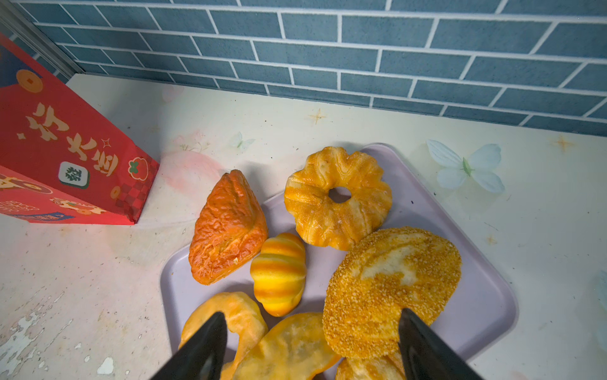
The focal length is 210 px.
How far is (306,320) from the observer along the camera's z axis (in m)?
0.236

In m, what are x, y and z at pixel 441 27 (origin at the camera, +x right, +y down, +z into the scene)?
(0.172, -0.209, 0.278)

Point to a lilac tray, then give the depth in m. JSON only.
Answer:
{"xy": [476, 312], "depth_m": 0.247}

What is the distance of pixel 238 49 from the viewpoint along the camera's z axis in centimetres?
39.0

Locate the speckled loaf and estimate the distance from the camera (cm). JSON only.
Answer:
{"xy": [390, 289], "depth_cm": 19.7}

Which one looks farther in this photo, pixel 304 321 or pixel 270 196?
pixel 270 196

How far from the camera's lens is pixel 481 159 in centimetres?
32.6

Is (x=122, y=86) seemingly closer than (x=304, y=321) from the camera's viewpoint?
No

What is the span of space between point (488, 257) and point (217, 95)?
533 mm

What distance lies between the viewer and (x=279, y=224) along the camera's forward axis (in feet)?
1.029

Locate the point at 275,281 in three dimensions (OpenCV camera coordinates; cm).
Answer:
(-3.8, 8.7, 24.2)

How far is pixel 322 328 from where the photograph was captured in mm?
229

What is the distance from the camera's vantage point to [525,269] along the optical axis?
262 millimetres

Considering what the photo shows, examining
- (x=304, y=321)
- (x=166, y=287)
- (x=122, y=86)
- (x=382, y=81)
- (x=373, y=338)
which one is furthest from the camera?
(x=122, y=86)

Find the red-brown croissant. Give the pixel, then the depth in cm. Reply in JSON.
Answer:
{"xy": [227, 230], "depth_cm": 26.7}

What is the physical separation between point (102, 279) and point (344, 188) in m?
0.381

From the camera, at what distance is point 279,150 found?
0.374 meters

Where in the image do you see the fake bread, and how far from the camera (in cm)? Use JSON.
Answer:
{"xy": [279, 273], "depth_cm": 24.3}

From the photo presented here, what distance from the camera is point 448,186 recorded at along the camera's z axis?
12.39 inches

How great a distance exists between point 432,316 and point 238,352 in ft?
0.665

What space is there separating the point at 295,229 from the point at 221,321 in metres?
0.224
